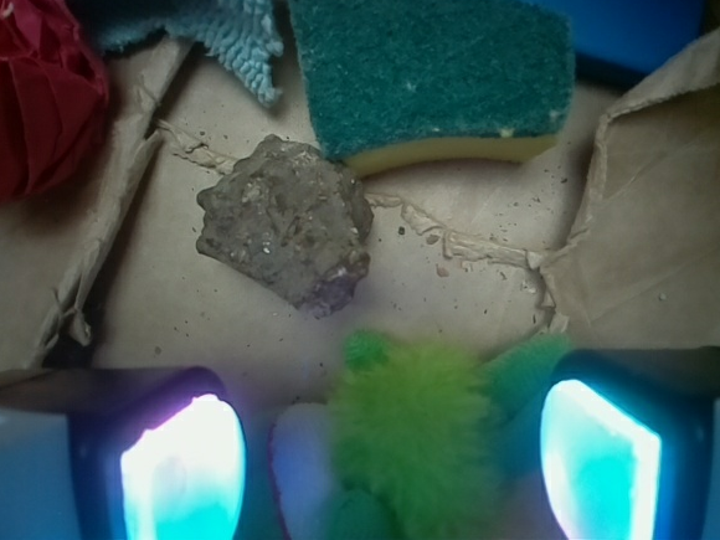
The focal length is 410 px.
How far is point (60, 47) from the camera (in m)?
0.081
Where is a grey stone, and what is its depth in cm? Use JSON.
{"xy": [288, 217], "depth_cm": 8.2}
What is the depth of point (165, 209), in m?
0.103
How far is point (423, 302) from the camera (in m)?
0.105
